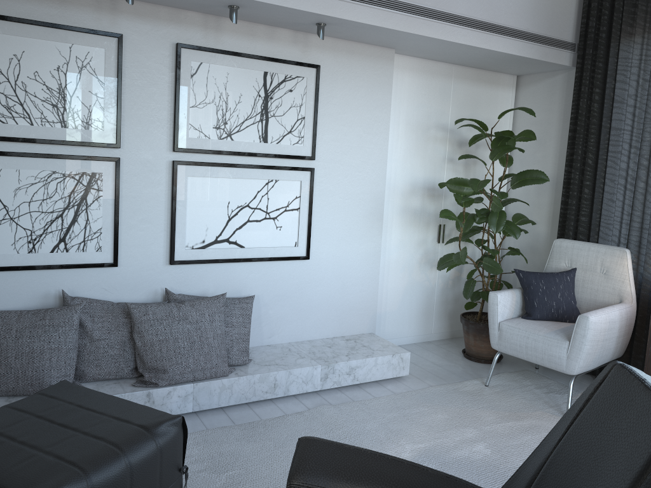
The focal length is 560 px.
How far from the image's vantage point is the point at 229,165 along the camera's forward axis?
292 cm

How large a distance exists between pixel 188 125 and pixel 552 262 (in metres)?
2.24

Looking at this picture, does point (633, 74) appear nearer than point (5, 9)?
No

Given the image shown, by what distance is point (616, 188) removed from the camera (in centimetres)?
327

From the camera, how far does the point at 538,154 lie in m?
3.87

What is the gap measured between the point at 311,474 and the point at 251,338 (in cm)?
174

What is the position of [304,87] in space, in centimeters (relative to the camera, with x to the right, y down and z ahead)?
(-12, -73, 307)

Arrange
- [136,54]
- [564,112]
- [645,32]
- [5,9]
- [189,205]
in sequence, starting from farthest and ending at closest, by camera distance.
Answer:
[564,112], [645,32], [189,205], [136,54], [5,9]

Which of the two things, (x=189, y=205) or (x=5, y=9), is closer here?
(x=5, y=9)

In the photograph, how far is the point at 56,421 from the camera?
1.68 m

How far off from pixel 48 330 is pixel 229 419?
879 mm

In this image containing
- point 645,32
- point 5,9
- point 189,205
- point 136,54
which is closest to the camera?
point 5,9

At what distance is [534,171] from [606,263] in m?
0.65

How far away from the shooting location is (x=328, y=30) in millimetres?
2991

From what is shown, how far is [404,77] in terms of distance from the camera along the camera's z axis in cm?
354

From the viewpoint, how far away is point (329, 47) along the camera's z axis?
10.3 feet

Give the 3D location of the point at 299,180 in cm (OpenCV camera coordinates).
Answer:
(-15, -23, 313)

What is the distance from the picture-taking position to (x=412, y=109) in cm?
360

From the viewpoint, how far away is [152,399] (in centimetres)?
249

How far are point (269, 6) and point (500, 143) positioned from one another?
5.31 feet

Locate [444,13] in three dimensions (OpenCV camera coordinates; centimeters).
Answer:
(64, -113, 306)

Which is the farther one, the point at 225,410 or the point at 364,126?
the point at 364,126

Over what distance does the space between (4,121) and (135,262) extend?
0.85 m
